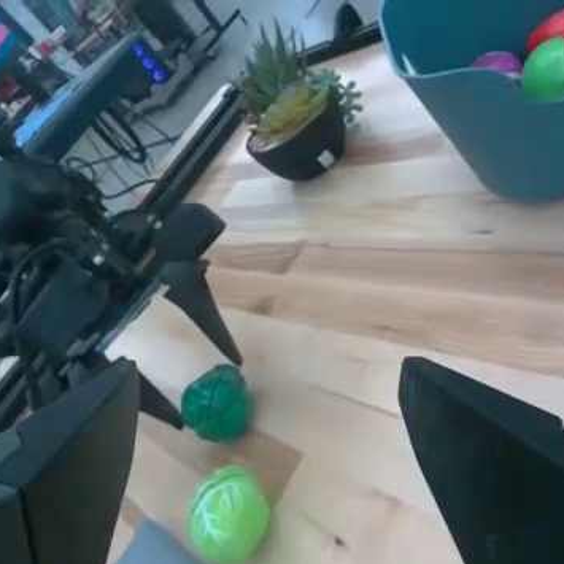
Would the dark green broccoli-like toy at (216, 397) be too wide to fit between fingers spread 7 cm apart? (yes/no) No
Say whether the dark green broccoli-like toy at (216, 397) appears up or down from the light green toy at (227, 518) in the image. Up
